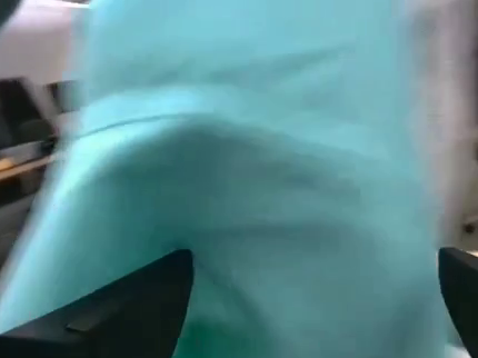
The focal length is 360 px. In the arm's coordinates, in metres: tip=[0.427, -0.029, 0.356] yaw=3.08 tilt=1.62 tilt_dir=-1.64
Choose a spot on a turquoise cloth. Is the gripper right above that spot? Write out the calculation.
Turquoise cloth: pixel (264, 200)
Going straight down, the gripper lands at: (320, 267)
Gap right in the image ~ -0.013 m
Gap up in the image ~ 0.004 m
Image right, in the arm's axes = (cos(yaw), sin(yaw)) = (cos(3.08), sin(3.08)) = (-0.998, 0.062)
Image up, in the arm's axes = (-sin(yaw), cos(yaw)) = (-0.062, -0.998)
Move = gap right * image right + gap up * image up = -0.013 * (-0.998, 0.062) + 0.004 * (-0.062, -0.998) = (0.013, -0.005) m
New position = tip + move = (0.427, -0.029) + (0.013, -0.005) = (0.440, -0.034) m
Distance to move = sqrt(0.013**2 + (-0.005)**2) = 0.014 m
Lined up (within 0.02 m)? 0.014 < 0.02, so yes
